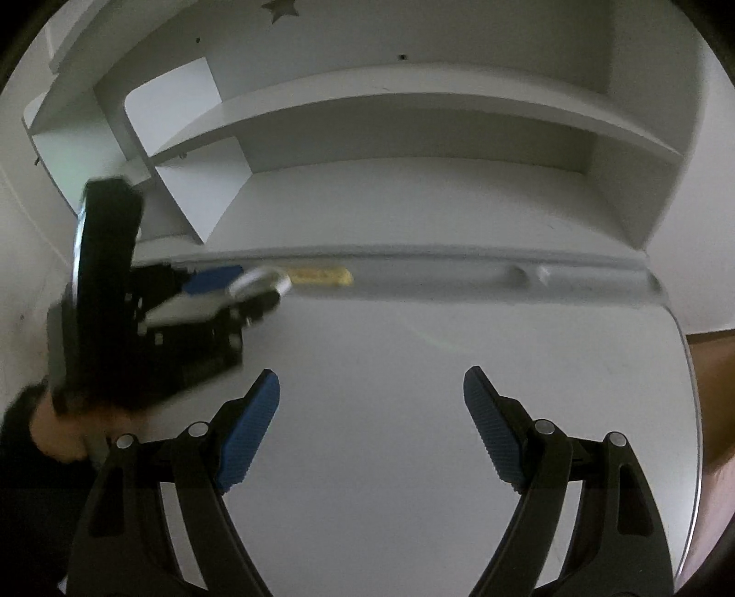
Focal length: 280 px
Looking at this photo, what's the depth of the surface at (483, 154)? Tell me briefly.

The surface at (483, 154) appears at a camera distance of 29.6 centimeters.

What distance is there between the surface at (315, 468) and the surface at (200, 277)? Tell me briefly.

The straight-line distance between the surface at (315, 468) and the surface at (200, 277) is 16.8 centimeters.

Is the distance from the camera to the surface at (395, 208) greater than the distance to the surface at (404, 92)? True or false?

True.

